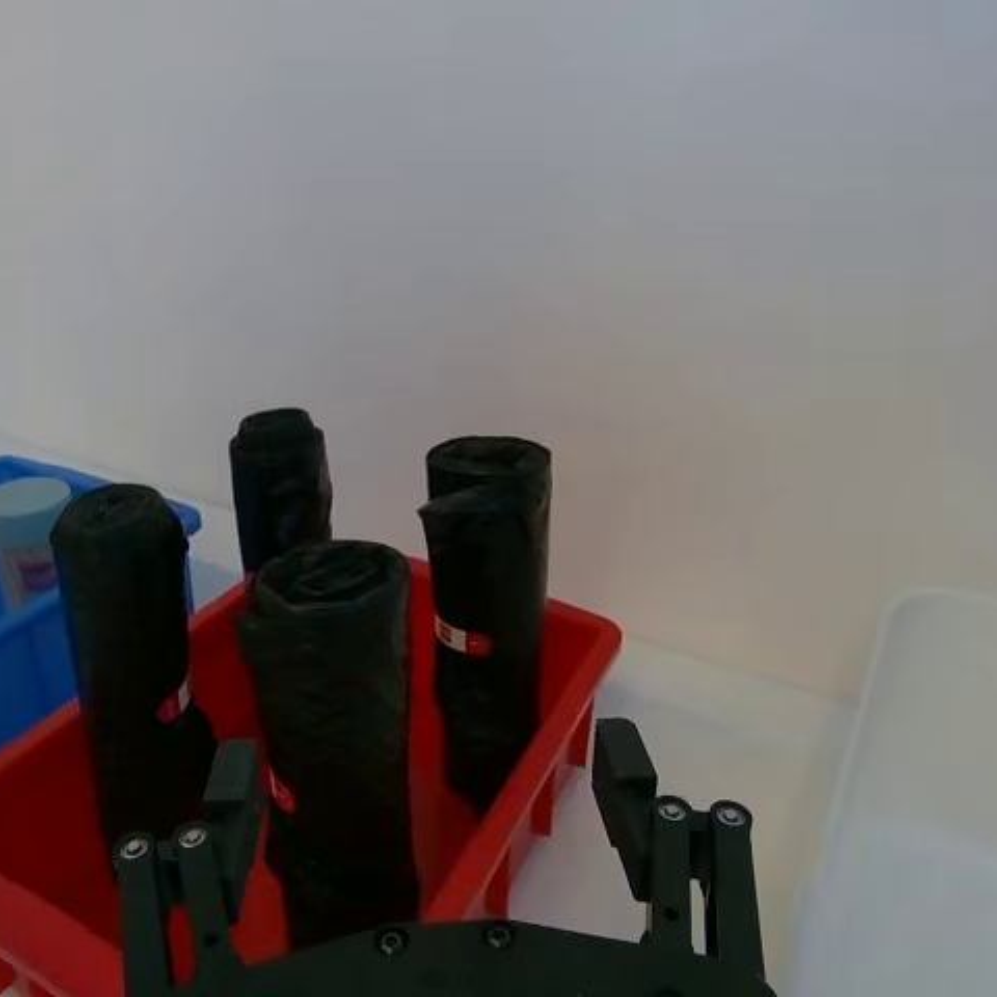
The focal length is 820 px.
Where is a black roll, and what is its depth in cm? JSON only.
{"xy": [487, 509], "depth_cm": 29.4}
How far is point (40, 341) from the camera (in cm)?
66.7
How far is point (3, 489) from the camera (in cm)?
46.2
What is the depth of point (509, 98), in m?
0.400
